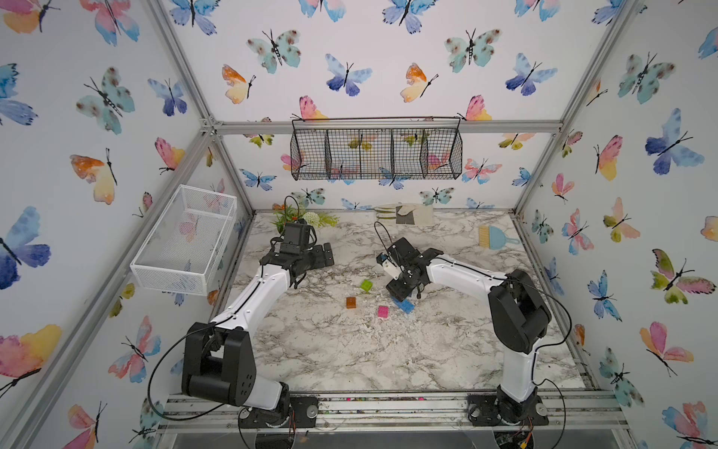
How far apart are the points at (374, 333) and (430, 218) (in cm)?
55.5
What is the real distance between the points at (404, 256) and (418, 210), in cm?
52.8
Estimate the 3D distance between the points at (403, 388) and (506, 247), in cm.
66.7
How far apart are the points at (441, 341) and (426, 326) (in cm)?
6.0
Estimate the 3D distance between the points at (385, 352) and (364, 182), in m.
0.662
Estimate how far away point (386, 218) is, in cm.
122.5
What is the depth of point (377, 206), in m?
1.258
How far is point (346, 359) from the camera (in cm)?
84.4
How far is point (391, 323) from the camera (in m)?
0.914
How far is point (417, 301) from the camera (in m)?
0.963
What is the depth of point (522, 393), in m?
0.617
